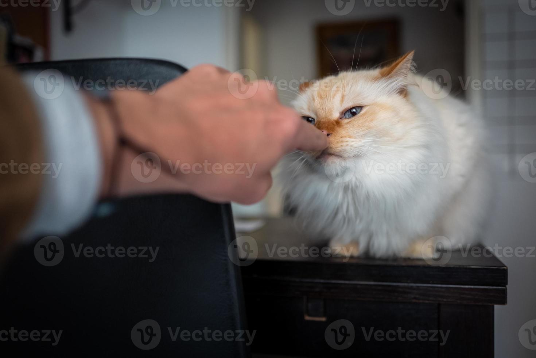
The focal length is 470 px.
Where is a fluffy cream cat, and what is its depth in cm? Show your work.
Position in the image: (388, 164)
Opposite edges: (295, 108), (484, 214)
Size in the image = sqrt((484 - 295)^2 + (214 - 108)^2) = 217 px
Real size ≈ 29.0 cm
Depth = focal length * real size / size in the image = 470 * 29.0 / 217 = 62.8 cm
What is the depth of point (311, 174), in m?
0.634
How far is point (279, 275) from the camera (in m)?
0.596
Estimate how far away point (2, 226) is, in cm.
26.1
